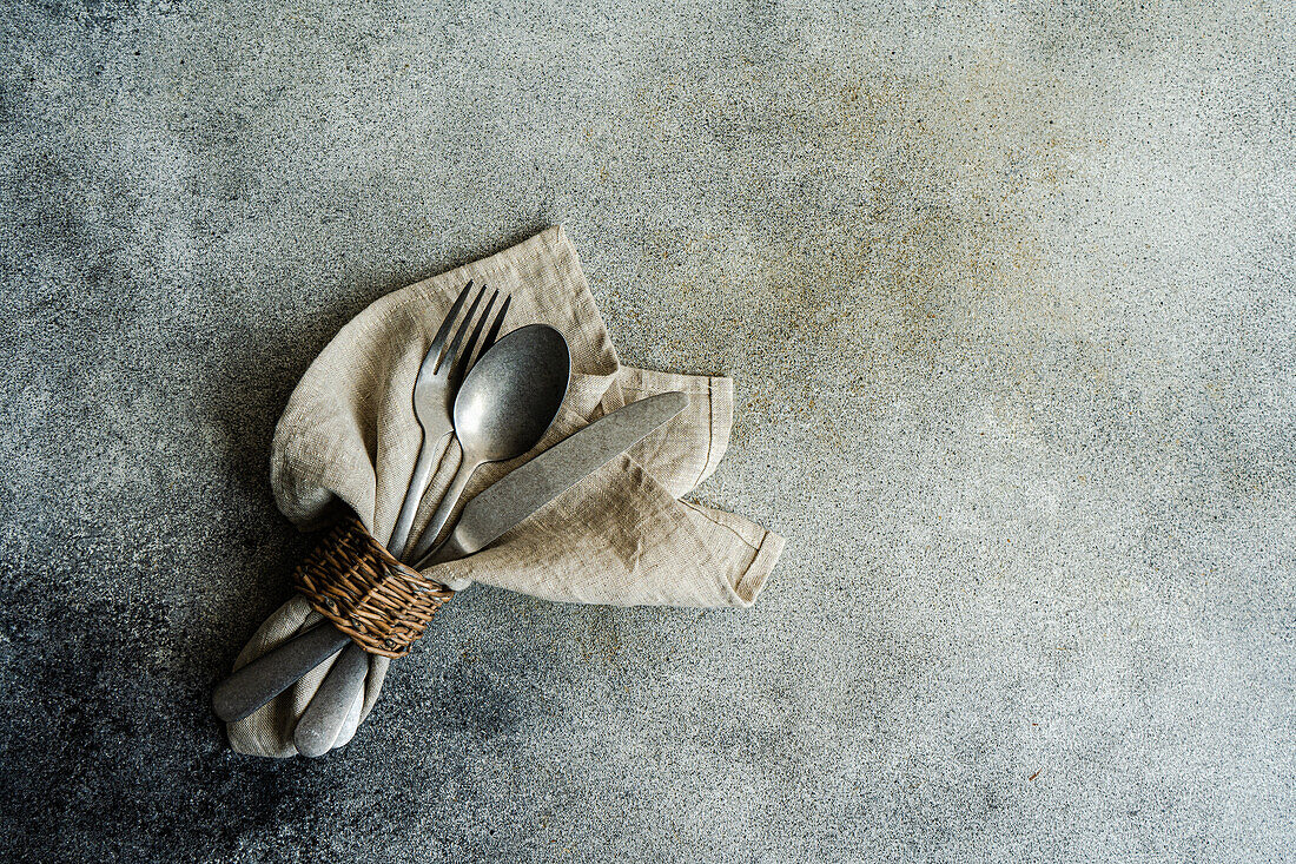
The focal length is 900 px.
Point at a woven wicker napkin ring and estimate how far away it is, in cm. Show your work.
Location: (368, 591)
Opposite edges: (312, 551), (423, 630)
Apparent span = sqrt((423 - 312)**2 + (630 - 551)**2) = 136 px
Real span ~ 5.2 cm
Distance = focal length * real span / apparent span = 900 * 5.2 / 136 = 34.4 cm
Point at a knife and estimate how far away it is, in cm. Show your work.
Location: (461, 540)
Opposite edges: (216, 711), (674, 391)
Apparent span = sqrt((674 - 216)**2 + (711 - 391)**2) = 559 px
Real span ~ 22.4 cm
Distance = focal length * real span / apparent span = 900 * 22.4 / 559 = 36.1 cm
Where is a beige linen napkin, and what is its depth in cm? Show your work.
Location: (555, 542)
Opposite edges: (271, 473), (714, 468)
Apparent span = sqrt((714 - 271)**2 + (473 - 468)**2) = 443 px
Real span ~ 18.4 cm
Distance = focal length * real span / apparent span = 900 * 18.4 / 443 = 37.4 cm
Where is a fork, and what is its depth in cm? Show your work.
Location: (432, 429)
Opposite edges: (312, 757), (483, 285)
Apparent span = sqrt((483 - 312)**2 + (757 - 285)**2) = 502 px
Real span ~ 19.9 cm
Distance = focal length * real span / apparent span = 900 * 19.9 / 502 = 35.7 cm
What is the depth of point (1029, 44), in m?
0.436
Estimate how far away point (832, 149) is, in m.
0.425
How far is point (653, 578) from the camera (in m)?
0.368
